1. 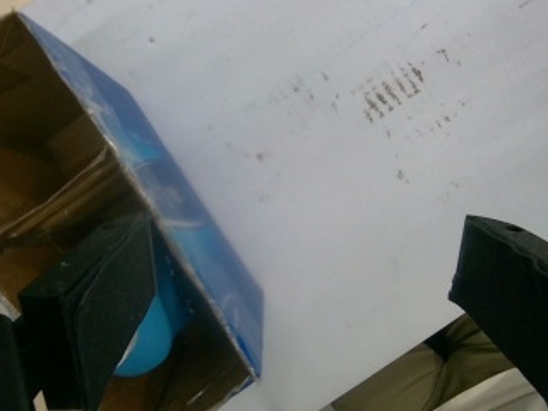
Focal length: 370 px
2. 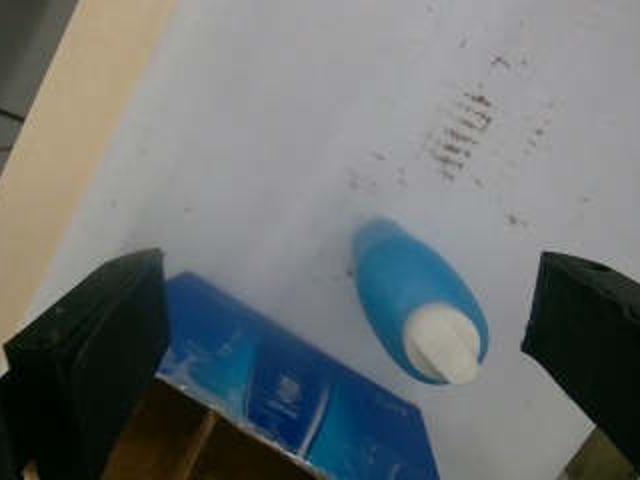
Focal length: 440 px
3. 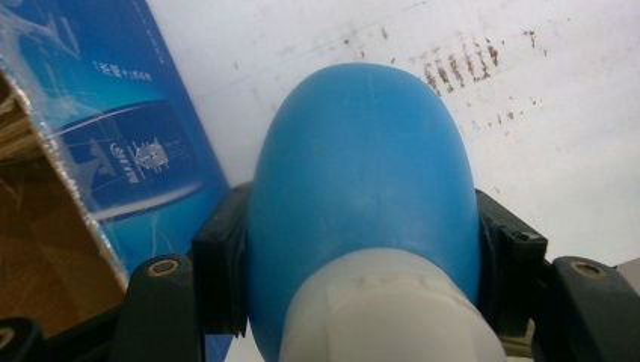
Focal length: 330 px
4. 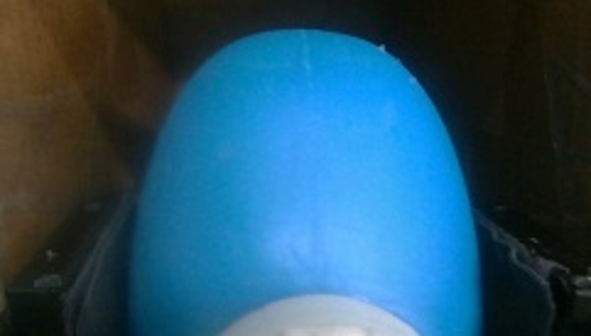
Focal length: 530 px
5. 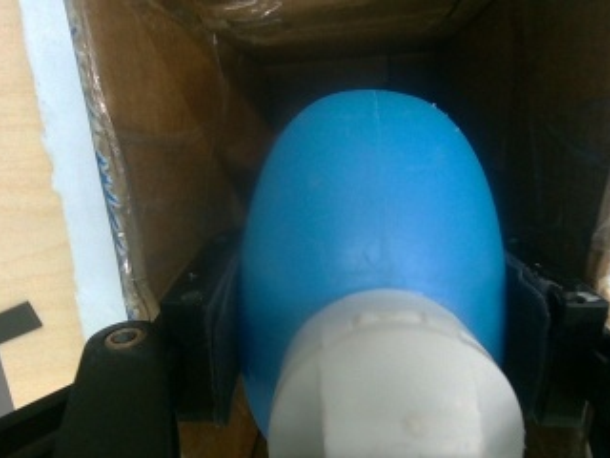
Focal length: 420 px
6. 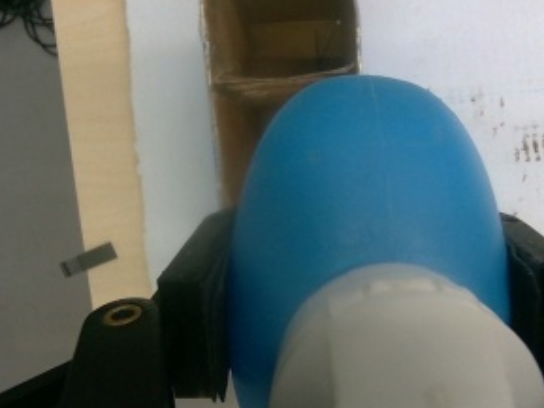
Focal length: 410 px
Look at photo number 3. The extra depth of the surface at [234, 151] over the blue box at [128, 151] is 12cm.
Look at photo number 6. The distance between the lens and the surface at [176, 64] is 46cm.
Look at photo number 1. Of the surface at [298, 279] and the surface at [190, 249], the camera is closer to the surface at [190, 249].
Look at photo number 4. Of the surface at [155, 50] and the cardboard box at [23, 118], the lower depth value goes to the cardboard box at [23, 118].
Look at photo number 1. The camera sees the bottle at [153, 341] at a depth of 23cm.
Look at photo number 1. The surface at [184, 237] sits 23cm from the camera.
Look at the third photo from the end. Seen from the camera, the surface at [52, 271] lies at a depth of 7cm.
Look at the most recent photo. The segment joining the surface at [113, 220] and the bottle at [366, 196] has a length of 48cm.
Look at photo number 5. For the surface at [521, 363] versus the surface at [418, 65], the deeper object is the surface at [418, 65].
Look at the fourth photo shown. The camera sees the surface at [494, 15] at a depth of 11cm.
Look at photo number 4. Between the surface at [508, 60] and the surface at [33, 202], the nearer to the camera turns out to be the surface at [33, 202].
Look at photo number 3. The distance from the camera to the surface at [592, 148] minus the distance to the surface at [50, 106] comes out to 17cm.
